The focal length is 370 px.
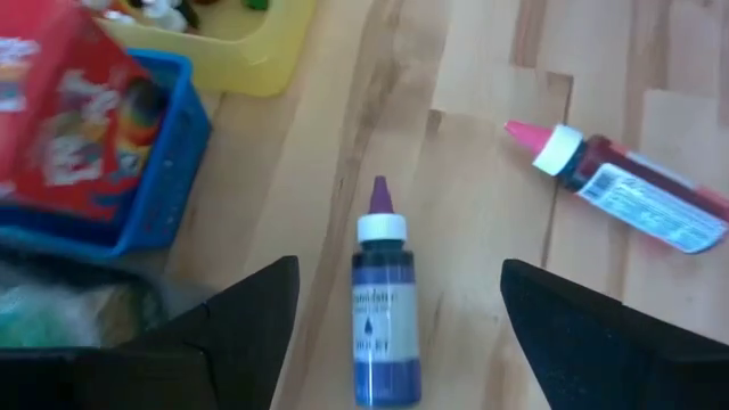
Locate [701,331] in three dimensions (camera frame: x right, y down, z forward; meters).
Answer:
(0.182, 0.067, 0.199)

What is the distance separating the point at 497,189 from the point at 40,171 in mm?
220

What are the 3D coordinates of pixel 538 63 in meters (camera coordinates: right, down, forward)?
(0.116, -0.099, 0.248)

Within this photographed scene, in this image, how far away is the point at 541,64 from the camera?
9.76 inches

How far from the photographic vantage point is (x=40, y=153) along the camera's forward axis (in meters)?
0.128

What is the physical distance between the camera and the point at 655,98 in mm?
235

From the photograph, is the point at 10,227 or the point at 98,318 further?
the point at 10,227

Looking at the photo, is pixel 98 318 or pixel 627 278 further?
pixel 627 278

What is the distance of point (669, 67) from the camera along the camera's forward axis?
240mm

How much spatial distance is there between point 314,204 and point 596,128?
186 millimetres

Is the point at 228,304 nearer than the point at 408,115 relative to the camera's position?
Yes

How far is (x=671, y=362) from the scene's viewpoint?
0.178 feet

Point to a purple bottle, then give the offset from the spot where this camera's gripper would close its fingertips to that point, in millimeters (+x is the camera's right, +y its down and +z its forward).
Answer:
[379,308], offset (-4, 30, 74)

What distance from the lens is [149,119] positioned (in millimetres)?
183

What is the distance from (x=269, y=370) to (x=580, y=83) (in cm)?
25.7

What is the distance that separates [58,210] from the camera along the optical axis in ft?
0.462

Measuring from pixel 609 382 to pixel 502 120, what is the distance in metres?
0.201

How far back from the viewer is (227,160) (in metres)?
0.248
